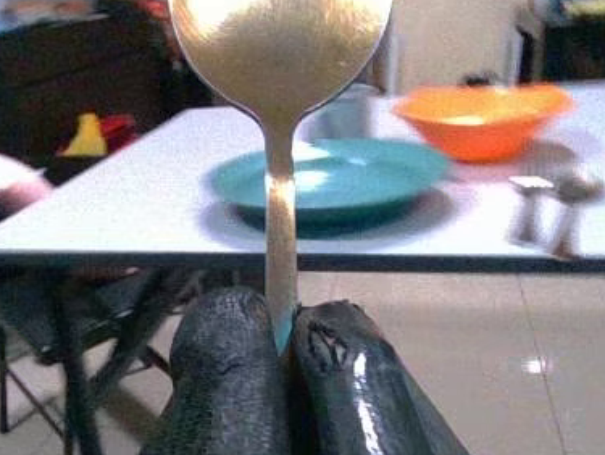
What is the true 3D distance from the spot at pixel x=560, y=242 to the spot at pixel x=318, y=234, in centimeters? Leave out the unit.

19.1

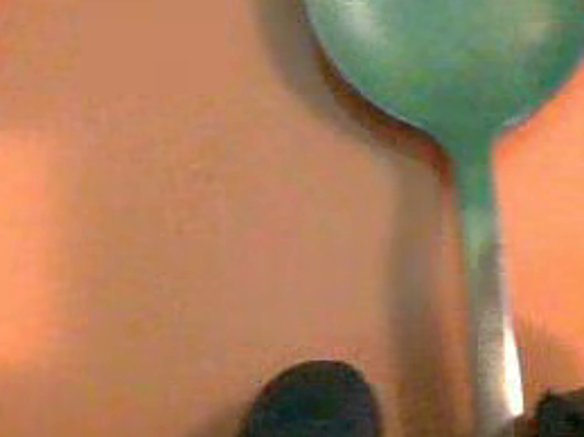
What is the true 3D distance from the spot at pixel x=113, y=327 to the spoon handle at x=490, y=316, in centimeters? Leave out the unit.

4.4

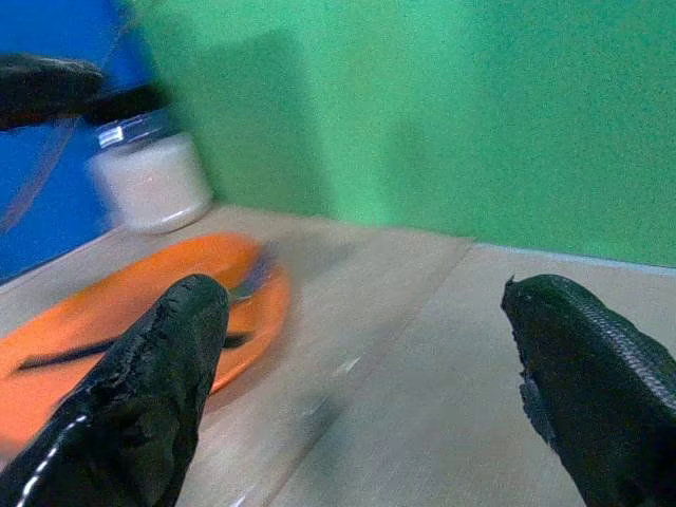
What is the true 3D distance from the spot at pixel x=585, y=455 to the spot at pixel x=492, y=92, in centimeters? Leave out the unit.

26.2

